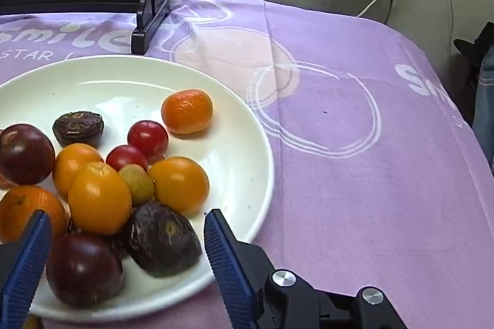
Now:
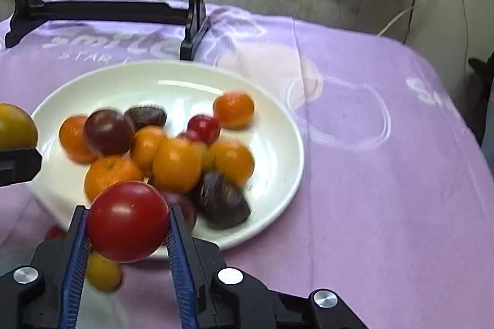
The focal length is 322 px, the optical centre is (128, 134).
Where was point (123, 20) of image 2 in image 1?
[73, 9]
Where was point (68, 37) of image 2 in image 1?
[13, 32]
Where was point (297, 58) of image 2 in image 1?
[268, 44]
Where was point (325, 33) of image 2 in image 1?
[301, 15]
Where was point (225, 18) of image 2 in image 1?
[187, 2]
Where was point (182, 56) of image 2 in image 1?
[134, 47]
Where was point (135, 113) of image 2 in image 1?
[63, 124]
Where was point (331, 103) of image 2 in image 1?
[309, 99]
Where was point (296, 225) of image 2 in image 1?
hidden
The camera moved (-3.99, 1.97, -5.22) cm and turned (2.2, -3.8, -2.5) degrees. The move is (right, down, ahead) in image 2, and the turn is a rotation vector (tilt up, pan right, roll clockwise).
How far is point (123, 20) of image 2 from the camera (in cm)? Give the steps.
In image 1: (73, 9)
Lens distortion: too large to triangulate
Depth ≈ 52.5 cm
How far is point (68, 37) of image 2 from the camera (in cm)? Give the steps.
In image 1: (13, 32)
Lens distortion: too large to triangulate
Depth ≈ 54.6 cm
